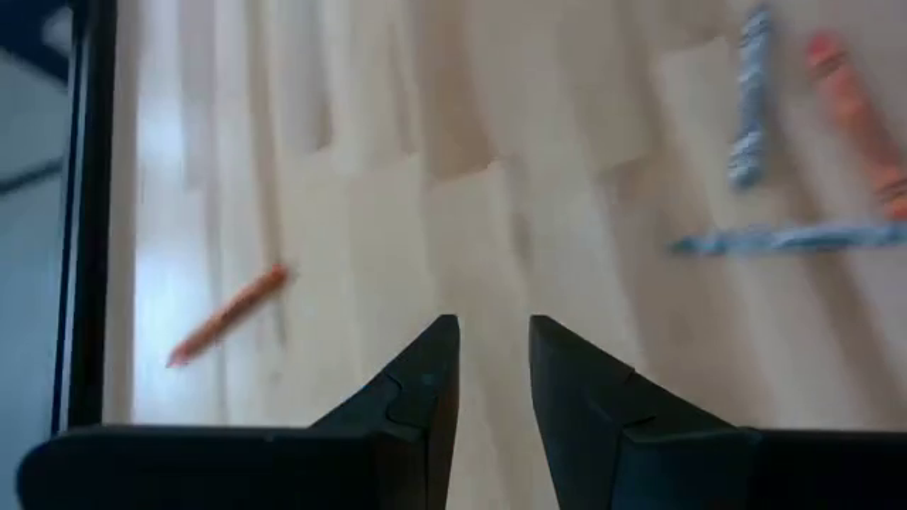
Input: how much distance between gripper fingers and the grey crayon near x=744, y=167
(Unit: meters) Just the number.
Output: 0.158
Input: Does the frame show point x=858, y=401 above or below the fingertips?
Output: below
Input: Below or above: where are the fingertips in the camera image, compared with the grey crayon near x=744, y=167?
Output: below
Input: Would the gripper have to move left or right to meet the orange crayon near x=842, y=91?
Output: right
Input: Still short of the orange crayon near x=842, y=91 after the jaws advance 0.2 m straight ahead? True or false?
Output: false
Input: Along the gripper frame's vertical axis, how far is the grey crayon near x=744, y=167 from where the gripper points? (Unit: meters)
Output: up by 0.025
